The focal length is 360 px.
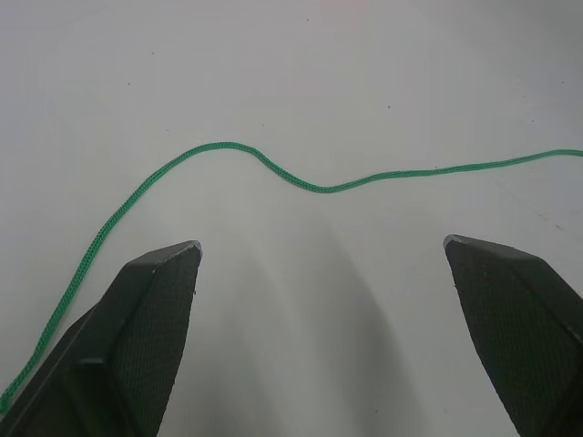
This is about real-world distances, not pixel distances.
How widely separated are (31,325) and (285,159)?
11.8 cm

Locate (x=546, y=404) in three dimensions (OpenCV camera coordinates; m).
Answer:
(0.045, 0.033, 0.062)

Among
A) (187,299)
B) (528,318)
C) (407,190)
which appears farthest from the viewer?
(407,190)

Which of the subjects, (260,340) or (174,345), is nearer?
(174,345)

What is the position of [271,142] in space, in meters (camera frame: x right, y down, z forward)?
(-0.010, -0.037, 0.178)

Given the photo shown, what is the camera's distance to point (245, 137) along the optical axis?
6.98 inches

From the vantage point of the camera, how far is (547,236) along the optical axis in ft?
0.522

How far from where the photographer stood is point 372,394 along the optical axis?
115 mm

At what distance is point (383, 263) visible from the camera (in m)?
0.141

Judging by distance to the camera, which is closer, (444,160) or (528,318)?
(528,318)

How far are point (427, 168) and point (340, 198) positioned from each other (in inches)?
2.06

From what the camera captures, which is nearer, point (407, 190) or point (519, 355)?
point (519, 355)

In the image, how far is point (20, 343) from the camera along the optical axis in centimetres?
11.2

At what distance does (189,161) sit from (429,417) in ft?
0.449

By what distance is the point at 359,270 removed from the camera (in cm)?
14.0

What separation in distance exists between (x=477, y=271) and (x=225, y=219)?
0.318 ft

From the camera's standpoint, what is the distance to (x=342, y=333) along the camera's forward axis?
0.127 metres

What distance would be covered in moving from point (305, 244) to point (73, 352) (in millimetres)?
99

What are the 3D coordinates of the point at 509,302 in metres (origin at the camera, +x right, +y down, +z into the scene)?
(0.044, 0.017, 0.072)

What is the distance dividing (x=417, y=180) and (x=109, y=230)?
5.37 inches

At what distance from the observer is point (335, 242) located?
148mm

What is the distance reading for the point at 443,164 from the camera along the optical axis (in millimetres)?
181

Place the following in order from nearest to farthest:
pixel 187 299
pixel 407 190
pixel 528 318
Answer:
pixel 528 318
pixel 187 299
pixel 407 190
